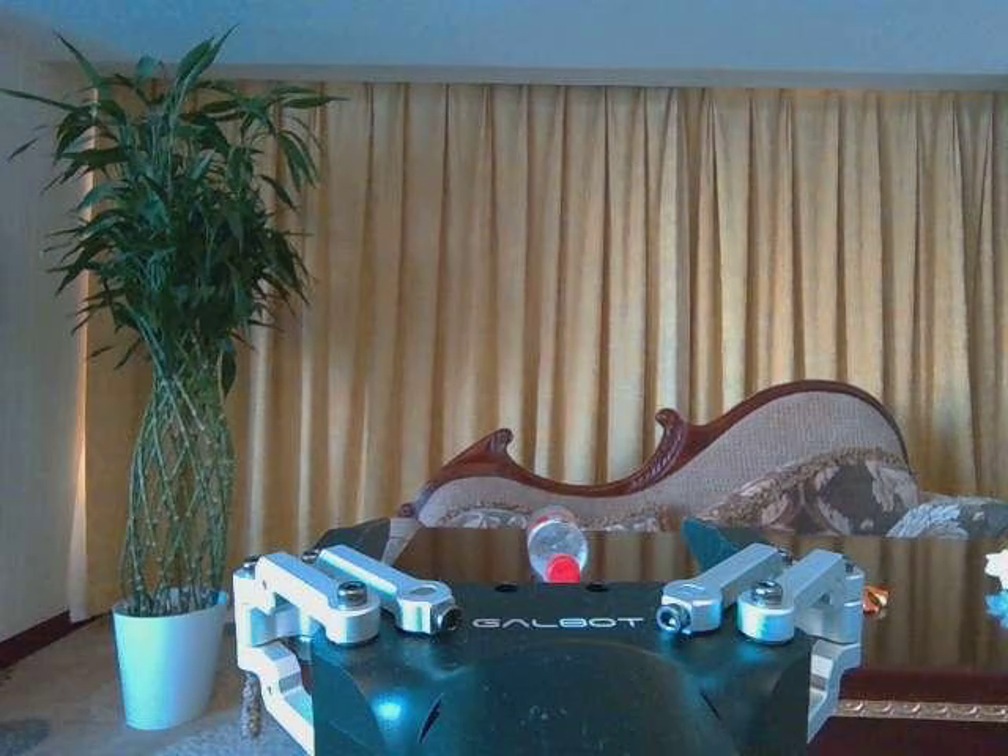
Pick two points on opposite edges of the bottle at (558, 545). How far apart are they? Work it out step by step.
True size: about 6.8 cm
Edge pixels: (526, 545), (588, 545)
Apparent size = 588 - 526 = 62 px
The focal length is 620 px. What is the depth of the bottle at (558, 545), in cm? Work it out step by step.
Distance = focal length * true size / apparent size = 620 * 6.8 / 62 = 68.0 cm
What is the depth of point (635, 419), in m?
2.61
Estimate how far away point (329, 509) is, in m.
2.63
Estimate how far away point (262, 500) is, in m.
2.60
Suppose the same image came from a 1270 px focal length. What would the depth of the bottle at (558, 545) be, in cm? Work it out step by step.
Distance = focal length * true size / apparent size = 1270 * 6.8 / 62 = 139.3 cm
